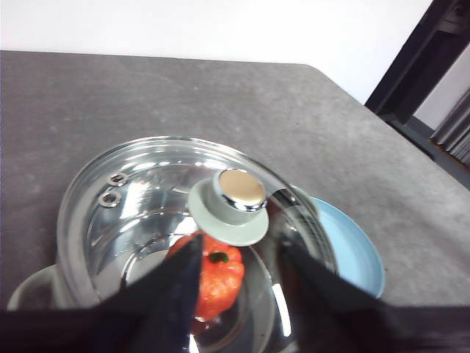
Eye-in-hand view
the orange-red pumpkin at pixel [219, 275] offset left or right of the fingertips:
2 cm left.
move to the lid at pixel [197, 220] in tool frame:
3 cm left, then 5 cm down, then 11 cm forward.
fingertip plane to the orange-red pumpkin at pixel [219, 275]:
13 cm.
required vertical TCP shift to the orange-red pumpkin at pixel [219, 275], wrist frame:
12 cm down.
